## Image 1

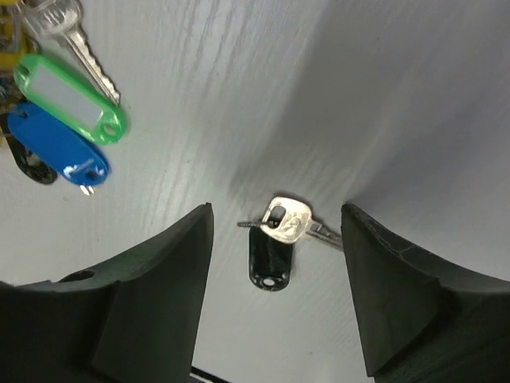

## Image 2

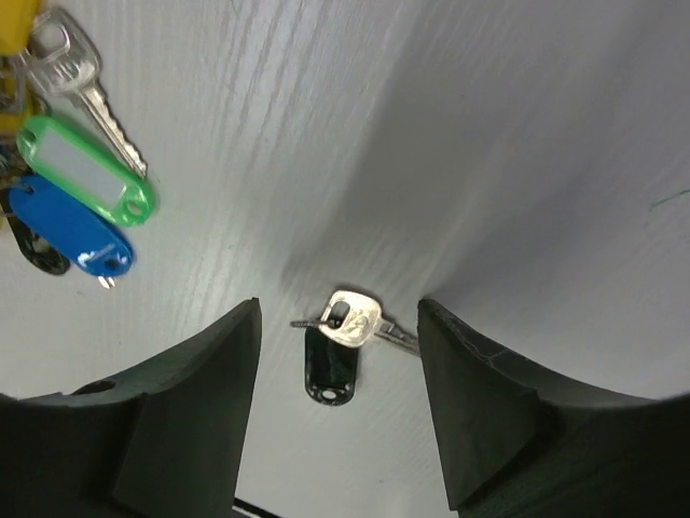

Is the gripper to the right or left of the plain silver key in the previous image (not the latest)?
right

